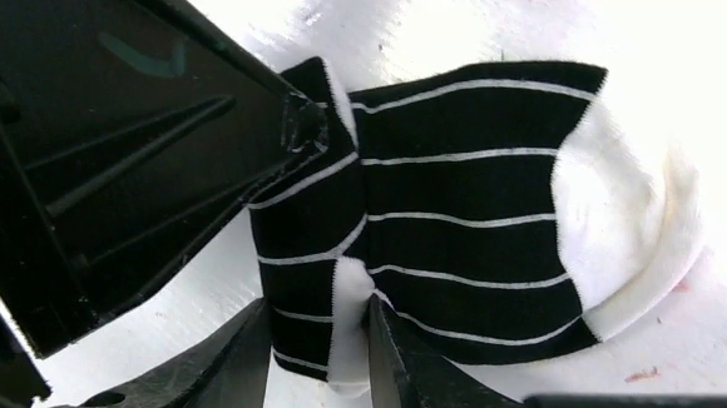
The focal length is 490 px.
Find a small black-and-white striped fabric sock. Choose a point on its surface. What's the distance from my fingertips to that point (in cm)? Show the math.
Where the fingertips would meet: at (318, 311), depth ≈ 14.9 cm
Small black-and-white striped fabric sock: at (494, 197), depth ≈ 13.0 cm
Ahead = object depth − fingertip depth = 13.0 − 14.9 = -1.9 cm
Right of the fingertips ≈ 4.7 cm
Down from the fingertips ≈ -3.3 cm
Straight-line distance = √(ahead² + right² + down²) = √((-1.9)² + 4.7² + (-3.3)²) = 6.0 cm
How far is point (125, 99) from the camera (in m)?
0.09
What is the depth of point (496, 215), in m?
0.13
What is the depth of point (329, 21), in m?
0.15
